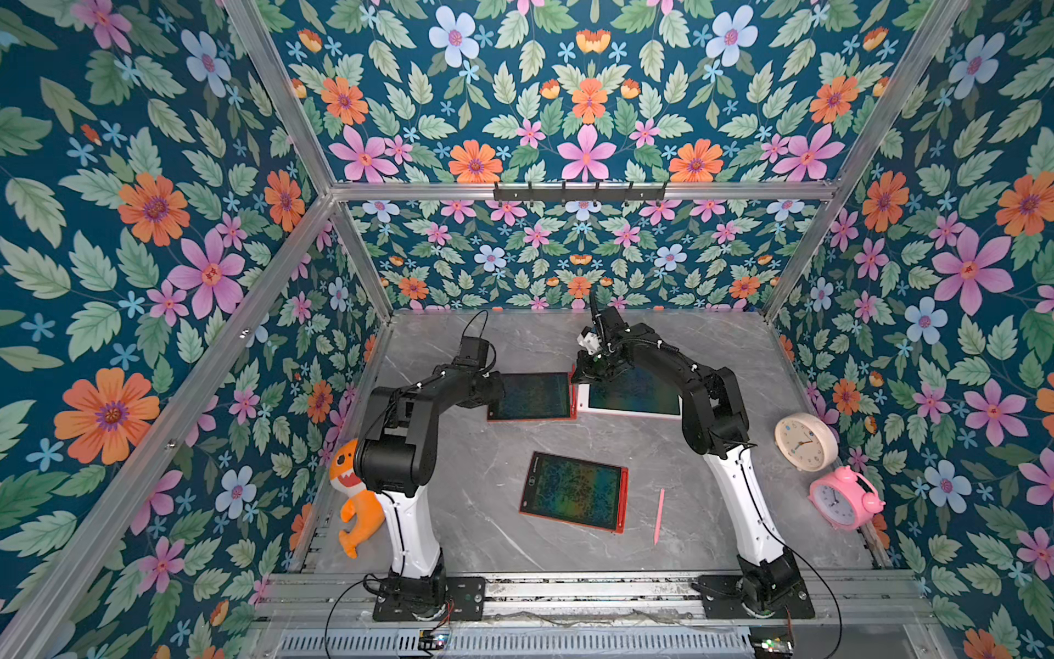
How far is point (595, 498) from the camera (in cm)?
87.2
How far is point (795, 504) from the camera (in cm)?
86.4
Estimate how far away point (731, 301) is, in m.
1.245
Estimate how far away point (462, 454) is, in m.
0.946
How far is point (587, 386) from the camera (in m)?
1.053
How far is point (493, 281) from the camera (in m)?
1.182
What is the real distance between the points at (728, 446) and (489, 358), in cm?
66.8
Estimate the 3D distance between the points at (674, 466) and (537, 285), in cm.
62.8
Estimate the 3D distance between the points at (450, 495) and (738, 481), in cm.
58.9
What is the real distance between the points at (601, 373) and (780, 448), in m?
0.451
